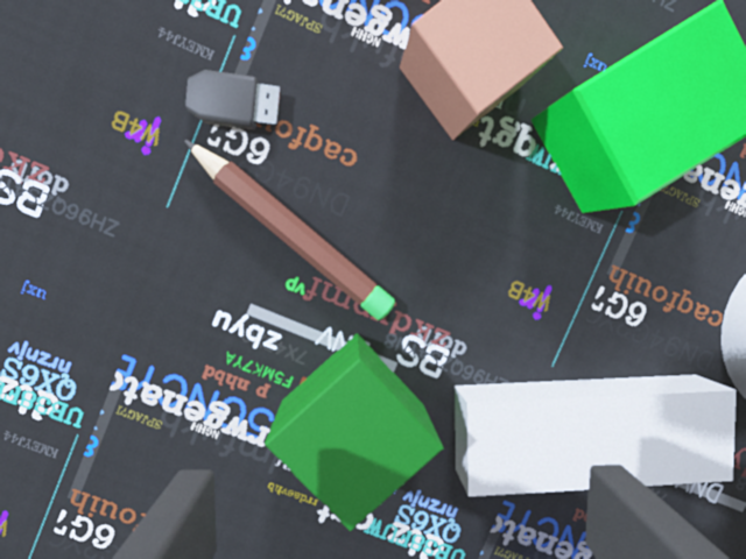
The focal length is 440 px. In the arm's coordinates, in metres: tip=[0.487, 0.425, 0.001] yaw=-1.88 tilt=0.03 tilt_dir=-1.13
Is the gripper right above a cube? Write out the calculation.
Cube: at (353, 433)
Where the gripper would land: (389, 440)
Offset right in the image ≈ -0.011 m
Offset up in the image ≈ 0.002 m
Image right, in the arm's axes = (cos(yaw), sin(yaw)) = (cos(-1.88), sin(-1.88)) = (-0.304, -0.953)
Image up, in the arm's axes = (-sin(yaw), cos(yaw)) = (0.953, -0.304)
Move = offset right · image right + offset up · image up = -0.011 · (-0.304, -0.953) + 0.002 · (0.953, -0.304) = (0.005, 0.010) m
New position = tip + move = (0.487, 0.425) + (0.005, 0.010) = (0.492, 0.435) m
Length of the move = √(0.005² + 0.010²) = 0.011 m
Lined up (within 0.02 m)? 0.011 < 0.02, so yes
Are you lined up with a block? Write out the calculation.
Block: at (592, 430)
Where the gripper would land: (389, 440)
Offset right in the image ≈ 0.082 m
Offset up in the image ≈ -0.008 m (as if seen from straight overhead; perspective puts the point's pixel above the landing spot)
Image right, in the arm's axes = (cos(yaw), sin(yaw)) = (cos(-1.88), sin(-1.88)) = (-0.304, -0.953)
Image up, in the arm's axes = (-sin(yaw), cos(yaw)) = (0.953, -0.304)
Move = offset right · image right + offset up · image up = 0.082 · (-0.304, -0.953) + (-0.008) · (0.953, -0.304) = (-0.033, -0.076) m
New position = tip + move = (0.487, 0.425) + (-0.033, -0.076) = (0.454, 0.349) m
Length of the move = √((-0.033)² + (-0.076)²) = 0.083 m
Lined up (within 0.02 m)? 0.083 ≥ 0.02, so no
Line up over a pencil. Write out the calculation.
Pencil: at (294, 233)
Where the gripper would land: (389, 440)
Offset right in the image ≈ -0.035 m
Offset up in the image ≈ 0.069 m
Image right, in the arm's axes = (cos(yaw), sin(yaw)) = (cos(-1.88), sin(-1.88)) = (-0.304, -0.953)
Image up, in the arm's axes = (-sin(yaw), cos(yaw)) = (0.953, -0.304)
Move = offset right · image right + offset up · image up = -0.035 · (-0.304, -0.953) + 0.069 · (0.953, -0.304) = (0.076, 0.012) m
New position = tip + move = (0.487, 0.425) + (0.076, 0.012) = (0.563, 0.437) m
Length of the move = √(0.076² + 0.012²) = 0.077 m
Already lined up (within 0.02 m)? 0.077 ≥ 0.02, so no
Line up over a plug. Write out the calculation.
Plug: at (232, 100)
Where the gripper would land: (389, 440)
Offset right in the image ≈ -0.057 m
Offset up in the image ≈ 0.119 m
Image right, in the arm's axes = (cos(yaw), sin(yaw)) = (cos(-1.88), sin(-1.88)) = (-0.304, -0.953)
Image up, in the arm's axes = (-sin(yaw), cos(yaw)) = (0.953, -0.304)
Move = offset right · image right + offset up · image up = -0.057 · (-0.304, -0.953) + 0.119 · (0.953, -0.304) = (0.131, 0.018) m
New position = tip + move = (0.487, 0.425) + (0.131, 0.018) = (0.618, 0.443) m
Length of the move = √(0.131² + 0.018²) = 0.132 m
Already lined up (within 0.02 m)? 0.132 ≥ 0.02, so no
